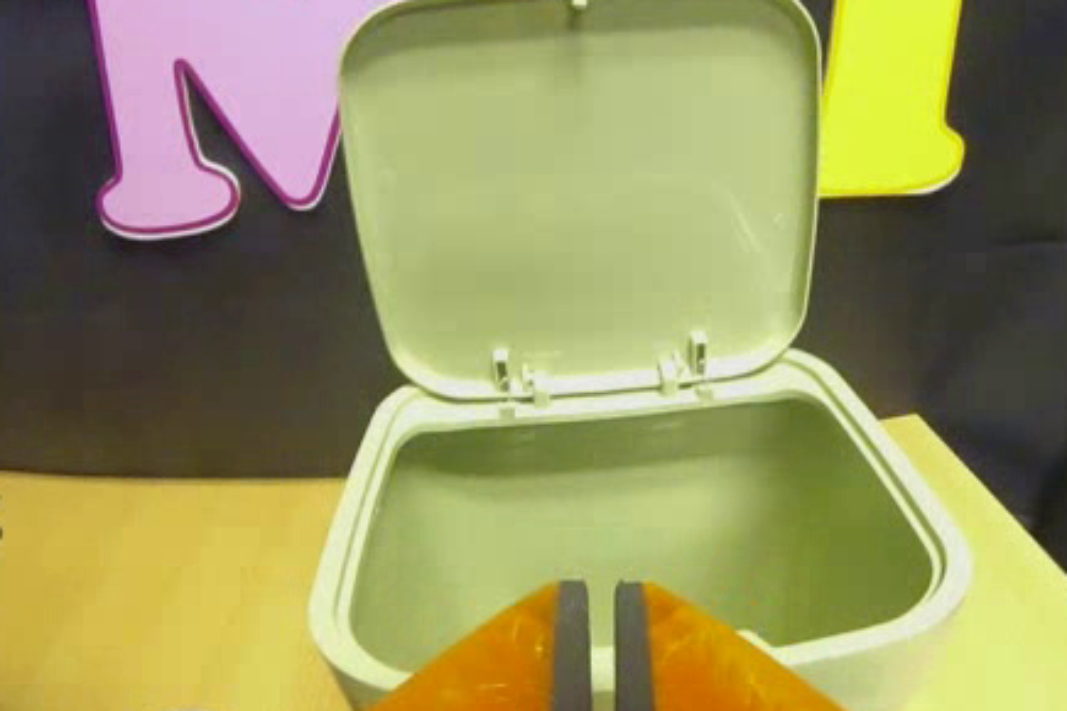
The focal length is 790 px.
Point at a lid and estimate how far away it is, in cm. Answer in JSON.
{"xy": [577, 114], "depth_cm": 30.1}
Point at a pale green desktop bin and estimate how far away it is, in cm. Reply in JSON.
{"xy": [609, 437], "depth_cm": 36.7}
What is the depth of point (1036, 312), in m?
0.67
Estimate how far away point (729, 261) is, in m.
0.33
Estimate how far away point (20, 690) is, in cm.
39.9
